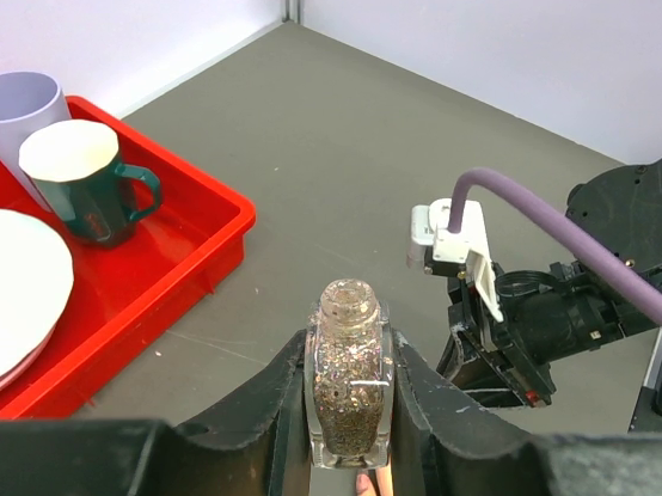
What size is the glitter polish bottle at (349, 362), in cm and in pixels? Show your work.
Real span ~ 4.6 cm
Opposite edges: (349, 280), (349, 466)
Span in the image = 466 - 280 = 186 px
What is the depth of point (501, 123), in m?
0.697
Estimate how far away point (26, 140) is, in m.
0.420
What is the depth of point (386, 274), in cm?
51.5
